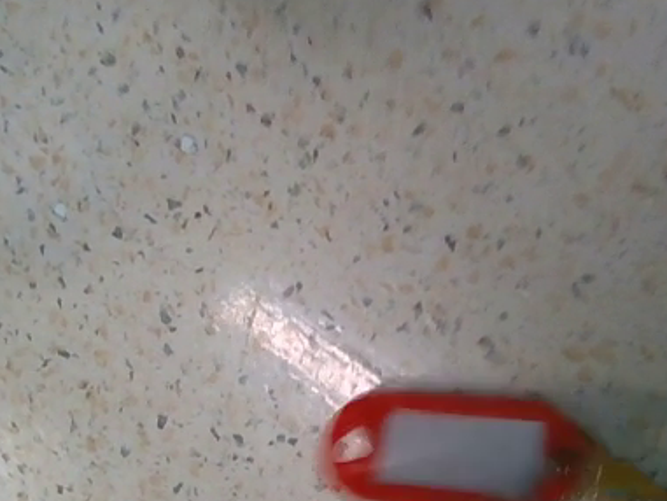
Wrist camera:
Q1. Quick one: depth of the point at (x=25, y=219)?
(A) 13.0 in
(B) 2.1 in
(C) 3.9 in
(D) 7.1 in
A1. (D)

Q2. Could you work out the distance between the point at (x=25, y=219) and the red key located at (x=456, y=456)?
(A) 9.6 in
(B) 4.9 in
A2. (B)

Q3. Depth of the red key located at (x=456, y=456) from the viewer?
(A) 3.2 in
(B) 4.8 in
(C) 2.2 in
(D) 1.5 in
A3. (B)

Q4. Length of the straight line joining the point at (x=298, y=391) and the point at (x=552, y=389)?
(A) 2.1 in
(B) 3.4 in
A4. (A)

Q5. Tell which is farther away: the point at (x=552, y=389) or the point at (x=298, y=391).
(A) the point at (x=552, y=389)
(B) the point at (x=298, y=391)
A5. (B)

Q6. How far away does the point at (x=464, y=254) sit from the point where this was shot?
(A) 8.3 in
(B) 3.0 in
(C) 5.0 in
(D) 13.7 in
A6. (C)

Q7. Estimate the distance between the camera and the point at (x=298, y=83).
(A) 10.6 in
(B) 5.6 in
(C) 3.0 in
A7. (B)

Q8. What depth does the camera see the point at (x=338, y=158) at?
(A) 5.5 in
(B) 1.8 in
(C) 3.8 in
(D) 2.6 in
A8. (A)

